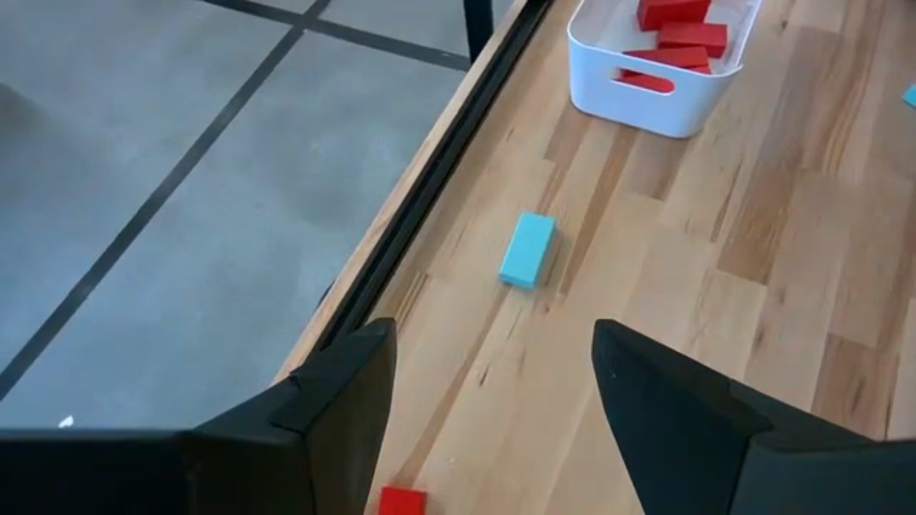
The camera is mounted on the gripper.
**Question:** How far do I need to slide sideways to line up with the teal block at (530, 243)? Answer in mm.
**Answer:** right by 45 millimetres

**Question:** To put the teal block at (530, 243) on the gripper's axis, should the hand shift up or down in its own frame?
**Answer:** down

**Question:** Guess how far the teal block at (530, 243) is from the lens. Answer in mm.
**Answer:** 378 millimetres

